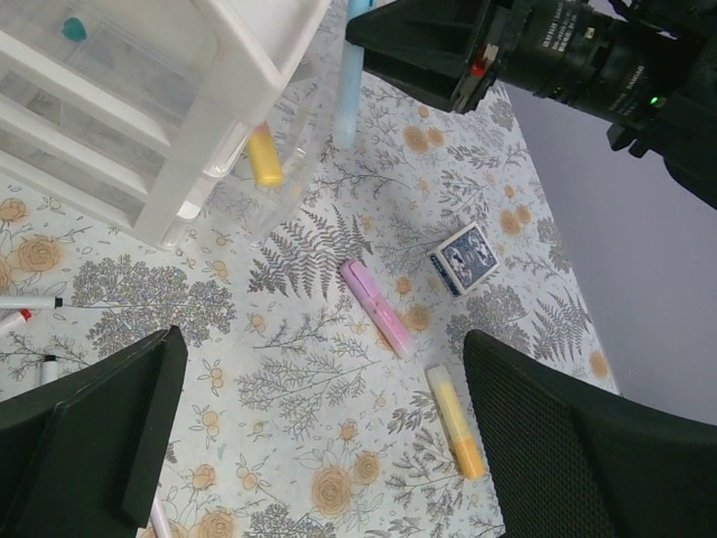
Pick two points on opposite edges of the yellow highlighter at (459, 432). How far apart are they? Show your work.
Real size ≈ 11.8 cm
Endpoints: (436, 366), (475, 478)
Size in the image = √((475 - 436)² + (478 - 366)²) = 119 px
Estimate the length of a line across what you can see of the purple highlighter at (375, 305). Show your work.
Real size ≈ 12.0 cm
Endpoints: (346, 261), (410, 356)
Size in the image = √((410 - 346)² + (356 - 261)²) = 115 px
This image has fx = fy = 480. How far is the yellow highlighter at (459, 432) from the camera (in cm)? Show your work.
Distance from the camera = focal length × real size / size in the image = 480 × 11.8 / 119 = 47.6 cm
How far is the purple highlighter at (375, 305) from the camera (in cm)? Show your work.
Distance from the camera = focal length × real size / size in the image = 480 × 12.0 / 115 = 50.1 cm
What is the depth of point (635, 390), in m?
0.744
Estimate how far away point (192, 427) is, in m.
0.382
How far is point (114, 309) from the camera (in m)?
0.379
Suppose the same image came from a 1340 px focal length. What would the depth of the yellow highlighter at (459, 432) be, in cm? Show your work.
Distance from the camera = focal length × real size / size in the image = 1340 × 11.8 / 119 = 132.9 cm
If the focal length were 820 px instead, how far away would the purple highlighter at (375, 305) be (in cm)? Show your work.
Distance from the camera = focal length × real size / size in the image = 820 × 12.0 / 115 = 85.6 cm
